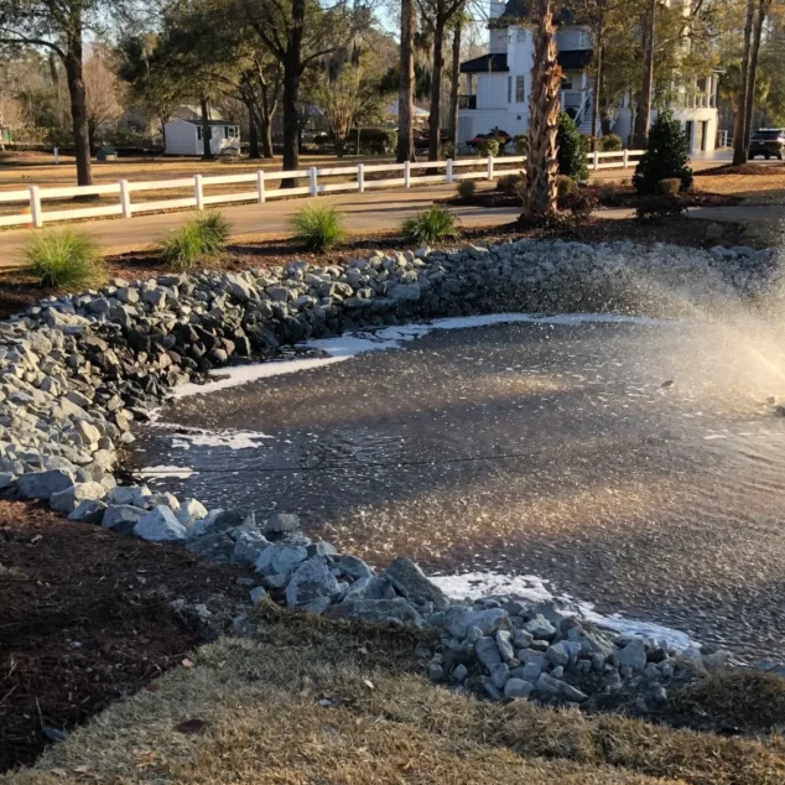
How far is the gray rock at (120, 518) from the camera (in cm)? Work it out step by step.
Endpoints: (106, 506), (144, 516)
Physical span ≈ 22.9 cm
Apparent span = √((144 − 106)² + (516 − 506)²) = 39 px
Focal length ≈ 1030 px
Depth = focal length × physical span / apparent span = 1030 × 22.9 / 39 = 604.8 cm
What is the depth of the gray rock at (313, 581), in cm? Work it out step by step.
Endpoints: (285, 589), (342, 589)
Physical span ≈ 28.3 cm
Apparent span = 342 − 285 = 57 px
Depth = focal length × physical span / apparent span = 1030 × 28.3 / 57 = 511.4 cm
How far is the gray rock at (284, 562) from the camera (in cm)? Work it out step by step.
Endpoints: (301, 546), (270, 583)
Physical span ≈ 25.3 cm
Apparent span = √((301 − 270)² + (583 − 546)²) = 48 px
Depth = focal length × physical span / apparent span = 1030 × 25.3 / 48 = 542.9 cm
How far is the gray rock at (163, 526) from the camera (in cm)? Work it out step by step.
Endpoints: (132, 530), (186, 530)
Physical span ≈ 30.5 cm
Apparent span = 186 − 132 = 54 px
Depth = focal length × physical span / apparent span = 1030 × 30.5 / 54 = 581.8 cm
